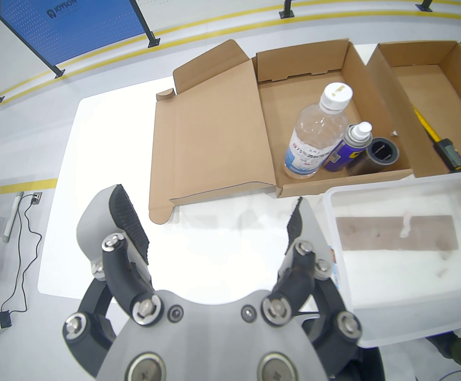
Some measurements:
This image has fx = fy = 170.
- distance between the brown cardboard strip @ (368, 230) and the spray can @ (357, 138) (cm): 16.9
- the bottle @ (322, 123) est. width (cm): 6.3
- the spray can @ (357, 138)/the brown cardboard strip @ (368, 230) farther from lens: brown cardboard strip
